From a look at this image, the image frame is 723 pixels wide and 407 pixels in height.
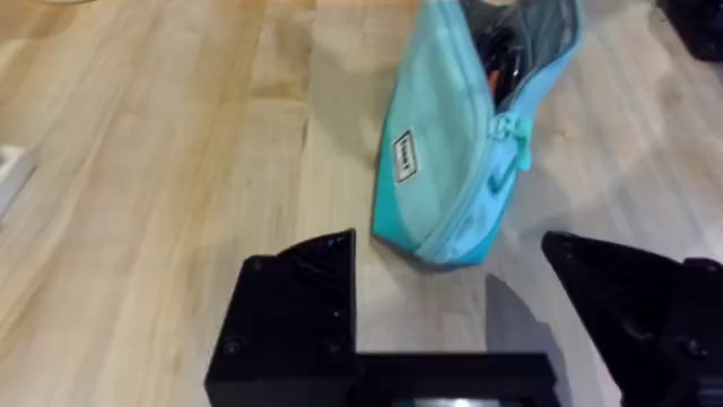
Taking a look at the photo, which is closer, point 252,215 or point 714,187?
point 252,215

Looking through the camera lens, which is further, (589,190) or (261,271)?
(589,190)

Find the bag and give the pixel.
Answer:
(445, 158)

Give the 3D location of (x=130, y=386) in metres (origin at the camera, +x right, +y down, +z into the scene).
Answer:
(-0.117, 0.092, 0.212)

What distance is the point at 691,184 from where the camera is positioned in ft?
1.071

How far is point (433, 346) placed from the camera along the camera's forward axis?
23.9cm

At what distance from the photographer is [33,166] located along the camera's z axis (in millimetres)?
267

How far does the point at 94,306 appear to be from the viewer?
9.03 inches

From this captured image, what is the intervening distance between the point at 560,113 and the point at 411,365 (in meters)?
0.325

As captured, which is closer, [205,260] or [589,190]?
[205,260]

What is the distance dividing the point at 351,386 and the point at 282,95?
0.890ft

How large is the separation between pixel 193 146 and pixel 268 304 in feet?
0.672

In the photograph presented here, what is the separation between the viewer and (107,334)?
223 millimetres

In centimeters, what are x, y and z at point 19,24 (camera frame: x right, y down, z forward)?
(-27.5, -14.9, 33.4)

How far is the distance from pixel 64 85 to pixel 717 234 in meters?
0.497

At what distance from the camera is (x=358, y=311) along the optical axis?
9.63 inches

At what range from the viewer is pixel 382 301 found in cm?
24.9

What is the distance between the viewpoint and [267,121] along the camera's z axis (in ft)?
1.021
